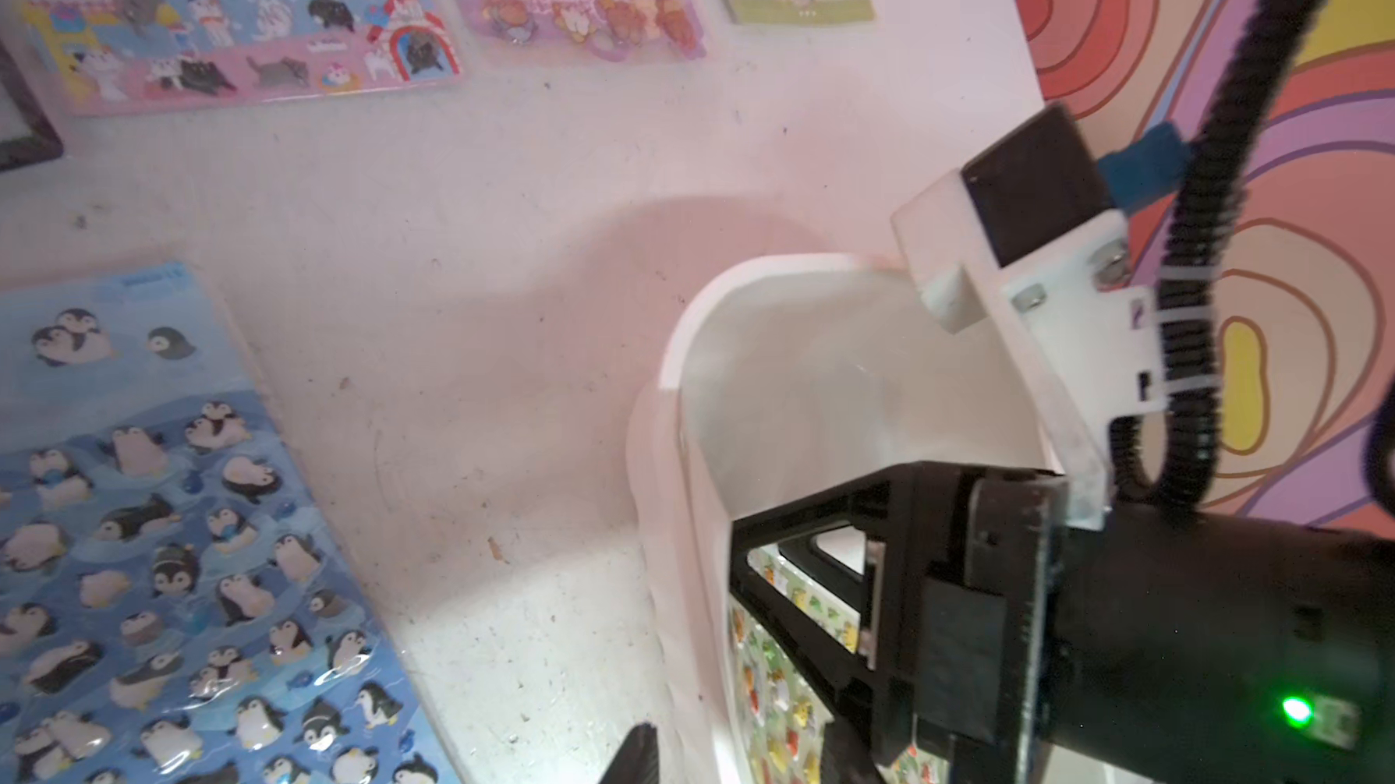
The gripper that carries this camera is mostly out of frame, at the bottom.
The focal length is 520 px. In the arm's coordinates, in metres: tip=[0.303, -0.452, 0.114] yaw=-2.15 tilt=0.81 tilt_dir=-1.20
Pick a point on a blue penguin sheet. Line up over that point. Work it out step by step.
Blue penguin sheet: at (223, 783)
Spot straight below the gripper: (588, 662)
Gap right in the image: about -0.088 m
Gap up in the image: about -0.018 m
Image right, in the arm's axes = (cos(yaw), sin(yaw)) = (cos(-2.15), sin(-2.15)) = (-0.547, -0.837)
Image up, in the arm's axes = (-sin(yaw), cos(yaw)) = (0.837, -0.547)
Move = gap right * image right + gap up * image up = -0.088 * (-0.547, -0.837) + (-0.018) * (0.837, -0.547) = (0.033, 0.084) m
New position = tip + move = (0.303, -0.452) + (0.033, 0.084) = (0.336, -0.368) m
Length of the move = sqrt(0.033^2 + 0.084^2) = 0.090 m
Lined up before moving (within 0.02 m)? 0.090 >= 0.02, so no
